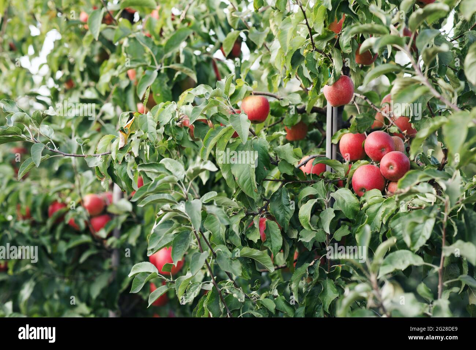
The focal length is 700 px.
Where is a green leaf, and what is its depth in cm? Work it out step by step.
Pixel: (399, 262)
Opposite edges: (380, 267), (420, 256)
Apparent size = sqrt((420 - 380)^2 + (267 - 256)^2) = 41 px
Actual size: about 8.5 cm
Depth = focal length * actual size / apparent size = 700 * 8.5 / 41 = 145.1 cm
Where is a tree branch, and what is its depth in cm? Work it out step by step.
Pixel: (213, 276)
Opposite edges: (193, 230), (230, 316)
Apparent size = sqrt((230 - 193)^2 + (316 - 230)^2) = 94 px
Actual size: about 22.5 cm
Depth = focal length * actual size / apparent size = 700 * 22.5 / 94 = 167.6 cm
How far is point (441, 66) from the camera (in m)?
1.744
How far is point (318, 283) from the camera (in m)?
1.815
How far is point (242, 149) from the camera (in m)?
1.756
